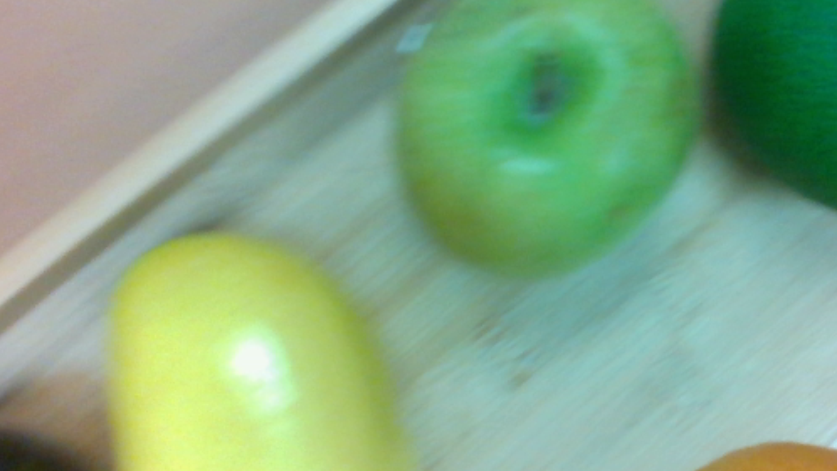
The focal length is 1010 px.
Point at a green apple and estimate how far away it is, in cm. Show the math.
Position in the image: (550, 111)
Endpoints: (442, 16), (643, 217)
Apparent size = √((643 - 442)² + (217 - 16)²) = 284 px
Real size ≈ 6.7 cm
Distance from the camera = focal length × real size / apparent size = 1010 × 6.7 / 284 = 23.8 cm
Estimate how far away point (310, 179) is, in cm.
28.3
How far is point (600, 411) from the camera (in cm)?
28.5
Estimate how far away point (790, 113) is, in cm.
24.5
